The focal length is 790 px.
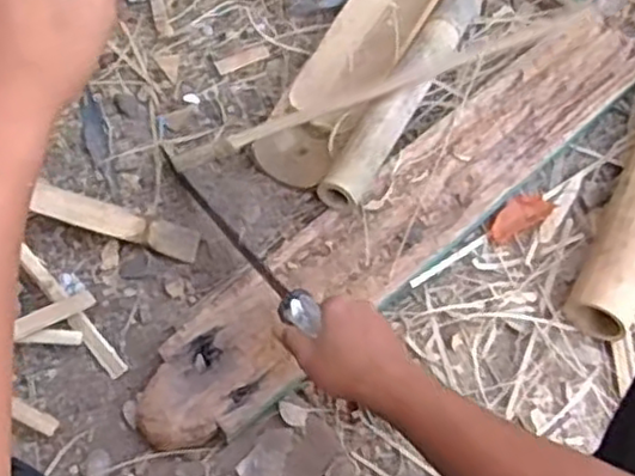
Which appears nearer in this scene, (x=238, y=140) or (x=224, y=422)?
(x=224, y=422)

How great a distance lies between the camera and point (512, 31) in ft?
3.21

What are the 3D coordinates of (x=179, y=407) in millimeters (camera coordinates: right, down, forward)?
(-128, 157, 725)

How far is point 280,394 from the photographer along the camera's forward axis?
2.446 feet

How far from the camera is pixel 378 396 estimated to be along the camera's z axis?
548 mm

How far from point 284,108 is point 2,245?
0.58 meters

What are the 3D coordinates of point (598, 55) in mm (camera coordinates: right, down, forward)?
(326, -212, 932)

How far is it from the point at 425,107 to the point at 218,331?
0.37 metres

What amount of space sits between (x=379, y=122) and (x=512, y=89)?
177 millimetres

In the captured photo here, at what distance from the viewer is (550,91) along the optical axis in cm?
90.4

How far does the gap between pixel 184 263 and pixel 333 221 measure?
0.16 metres

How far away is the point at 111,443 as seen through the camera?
74.3 centimetres

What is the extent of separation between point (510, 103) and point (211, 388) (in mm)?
461

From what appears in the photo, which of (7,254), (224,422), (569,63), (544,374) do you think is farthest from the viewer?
(569,63)

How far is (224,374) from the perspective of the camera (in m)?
0.74

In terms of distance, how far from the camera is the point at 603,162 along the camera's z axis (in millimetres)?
920

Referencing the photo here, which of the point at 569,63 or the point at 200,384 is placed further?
the point at 569,63

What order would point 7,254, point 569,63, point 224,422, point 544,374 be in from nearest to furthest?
point 7,254 → point 224,422 → point 544,374 → point 569,63

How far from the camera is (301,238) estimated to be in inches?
31.97

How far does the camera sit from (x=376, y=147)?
32.35 inches

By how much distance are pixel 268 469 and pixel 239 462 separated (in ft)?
0.09

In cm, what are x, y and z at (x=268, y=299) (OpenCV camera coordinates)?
(-4.8, 6.0, 77.0)
